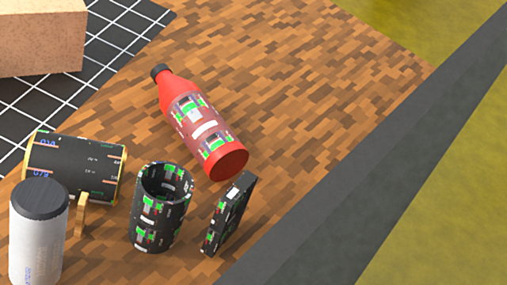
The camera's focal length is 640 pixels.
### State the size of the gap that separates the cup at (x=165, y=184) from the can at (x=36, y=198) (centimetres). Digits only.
8

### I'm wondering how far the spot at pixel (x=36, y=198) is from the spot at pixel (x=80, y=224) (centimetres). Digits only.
13

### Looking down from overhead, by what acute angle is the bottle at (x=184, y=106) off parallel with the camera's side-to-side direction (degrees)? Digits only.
56

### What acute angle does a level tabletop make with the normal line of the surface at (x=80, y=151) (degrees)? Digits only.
81

